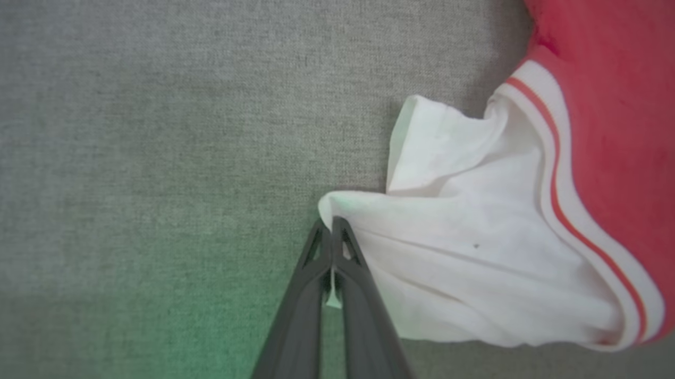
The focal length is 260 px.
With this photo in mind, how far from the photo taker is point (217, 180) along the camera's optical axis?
0.093 meters

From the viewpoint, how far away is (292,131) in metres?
0.098

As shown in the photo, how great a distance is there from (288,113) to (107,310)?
0.308ft

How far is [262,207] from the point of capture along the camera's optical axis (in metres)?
0.095

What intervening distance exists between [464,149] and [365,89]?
45 millimetres

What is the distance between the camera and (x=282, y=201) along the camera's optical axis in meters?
0.096

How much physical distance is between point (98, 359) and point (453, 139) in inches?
5.86

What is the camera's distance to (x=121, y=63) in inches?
3.63

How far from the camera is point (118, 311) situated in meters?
0.087

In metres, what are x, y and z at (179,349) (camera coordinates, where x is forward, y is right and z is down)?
(0.089, -0.055, 0.056)

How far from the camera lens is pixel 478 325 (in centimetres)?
9.4

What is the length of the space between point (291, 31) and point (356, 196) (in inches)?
2.80

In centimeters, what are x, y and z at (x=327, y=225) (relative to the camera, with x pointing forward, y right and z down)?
(9.1, -0.4, 1.3)

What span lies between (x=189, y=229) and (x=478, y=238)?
0.343 ft

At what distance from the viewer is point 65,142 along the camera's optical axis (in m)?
0.087

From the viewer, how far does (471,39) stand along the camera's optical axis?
11.1 cm

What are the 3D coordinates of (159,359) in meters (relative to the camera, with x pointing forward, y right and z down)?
(0.088, -0.062, 0.059)
